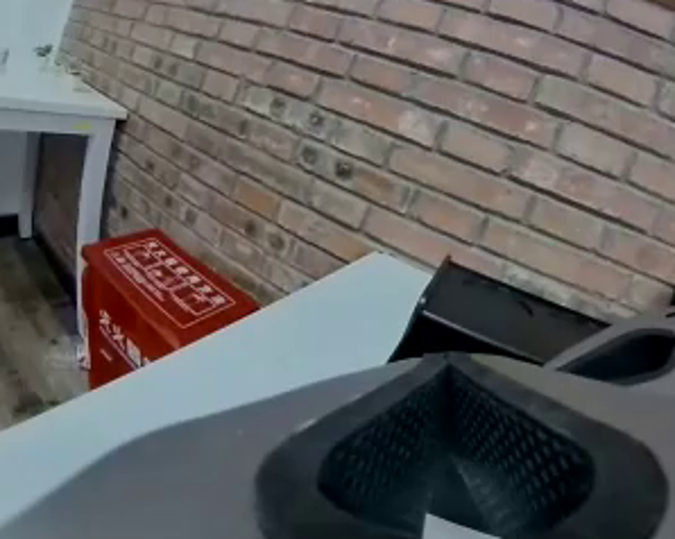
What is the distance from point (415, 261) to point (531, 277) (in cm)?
18.6

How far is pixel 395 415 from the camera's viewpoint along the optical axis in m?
0.092

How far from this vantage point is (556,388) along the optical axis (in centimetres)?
8.5

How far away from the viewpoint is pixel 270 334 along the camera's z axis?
0.332 metres

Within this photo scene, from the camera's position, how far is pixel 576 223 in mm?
412

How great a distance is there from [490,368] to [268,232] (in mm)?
619

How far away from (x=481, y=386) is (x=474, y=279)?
0.301m

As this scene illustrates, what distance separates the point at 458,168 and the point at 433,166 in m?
0.040

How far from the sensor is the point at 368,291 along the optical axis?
452 millimetres

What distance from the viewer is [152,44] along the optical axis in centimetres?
77.5

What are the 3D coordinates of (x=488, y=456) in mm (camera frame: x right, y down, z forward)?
(40, 56, 91)

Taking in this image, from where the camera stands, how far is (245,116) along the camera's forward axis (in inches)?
25.78

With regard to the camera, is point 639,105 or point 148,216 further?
point 148,216

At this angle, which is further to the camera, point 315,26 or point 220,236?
point 220,236

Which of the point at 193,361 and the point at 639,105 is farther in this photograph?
the point at 639,105

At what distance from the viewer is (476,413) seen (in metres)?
0.096

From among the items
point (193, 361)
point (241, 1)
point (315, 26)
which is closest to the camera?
point (193, 361)

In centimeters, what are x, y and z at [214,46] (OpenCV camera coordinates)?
(-30.2, -46.8, 66.6)

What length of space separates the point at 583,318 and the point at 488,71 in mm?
377

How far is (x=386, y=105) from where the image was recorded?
508 mm

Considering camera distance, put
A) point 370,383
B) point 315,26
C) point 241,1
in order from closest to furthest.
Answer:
point 370,383 → point 315,26 → point 241,1

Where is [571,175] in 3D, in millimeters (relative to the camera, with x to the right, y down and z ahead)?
(331, -123, 397)

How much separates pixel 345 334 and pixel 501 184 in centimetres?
31.0
